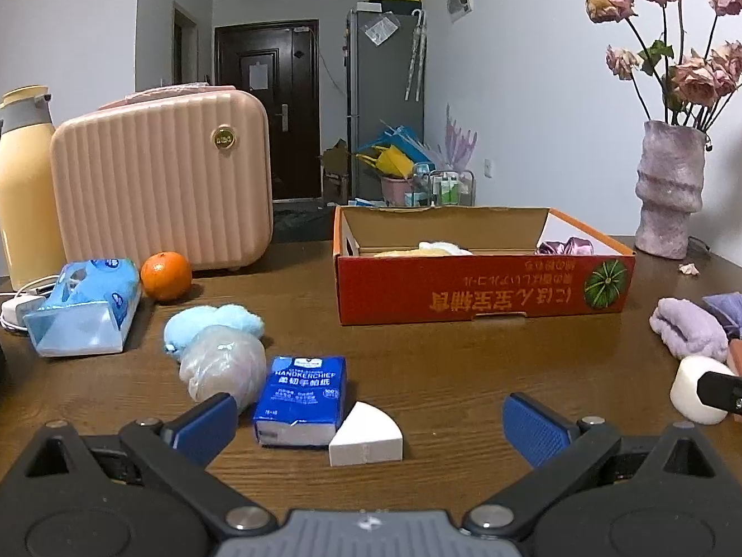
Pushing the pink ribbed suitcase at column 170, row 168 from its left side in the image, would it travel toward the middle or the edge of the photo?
the middle
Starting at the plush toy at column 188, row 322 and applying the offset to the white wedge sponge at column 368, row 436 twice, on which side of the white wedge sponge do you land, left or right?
right
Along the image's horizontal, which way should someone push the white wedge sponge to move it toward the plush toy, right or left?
left
